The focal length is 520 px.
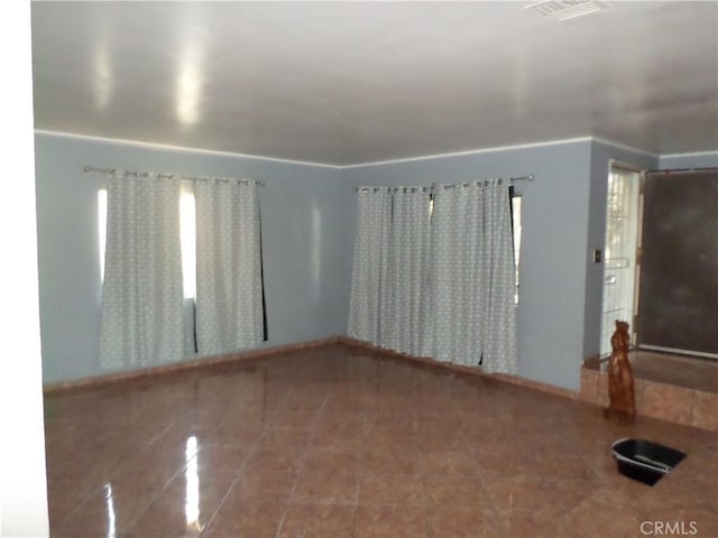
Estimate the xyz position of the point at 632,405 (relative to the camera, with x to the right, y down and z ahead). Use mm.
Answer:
(2073, 1034, 3930)

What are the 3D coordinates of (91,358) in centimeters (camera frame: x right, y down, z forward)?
(-238, 79, 461)

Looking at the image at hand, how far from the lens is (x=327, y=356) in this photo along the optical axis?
577 centimetres

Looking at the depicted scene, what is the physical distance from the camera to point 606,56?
7.61 feet

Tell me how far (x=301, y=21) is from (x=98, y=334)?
12.2 ft

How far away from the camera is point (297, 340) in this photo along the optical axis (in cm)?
609

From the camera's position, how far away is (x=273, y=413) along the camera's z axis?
401cm

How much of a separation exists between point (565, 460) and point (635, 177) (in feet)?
10.3

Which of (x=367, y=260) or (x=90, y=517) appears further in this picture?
(x=367, y=260)

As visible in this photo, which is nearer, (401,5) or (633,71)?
(401,5)

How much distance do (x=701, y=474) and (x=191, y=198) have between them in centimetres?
465

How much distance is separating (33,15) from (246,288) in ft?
12.2

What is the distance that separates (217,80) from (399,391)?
2.99 meters

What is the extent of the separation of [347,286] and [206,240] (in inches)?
75.8

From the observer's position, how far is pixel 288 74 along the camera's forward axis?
8.52 feet

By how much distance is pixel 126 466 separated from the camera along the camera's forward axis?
307cm

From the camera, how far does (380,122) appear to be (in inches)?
147

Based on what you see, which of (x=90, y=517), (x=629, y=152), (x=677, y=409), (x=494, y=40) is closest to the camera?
(x=494, y=40)

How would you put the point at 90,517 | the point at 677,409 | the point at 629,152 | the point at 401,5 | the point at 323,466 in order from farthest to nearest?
the point at 629,152
the point at 677,409
the point at 323,466
the point at 90,517
the point at 401,5

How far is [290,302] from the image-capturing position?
598cm

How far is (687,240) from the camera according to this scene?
4.89 metres

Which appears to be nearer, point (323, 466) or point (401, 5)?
point (401, 5)

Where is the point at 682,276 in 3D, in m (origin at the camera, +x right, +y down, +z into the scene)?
(3.08, 0.07, 4.93)
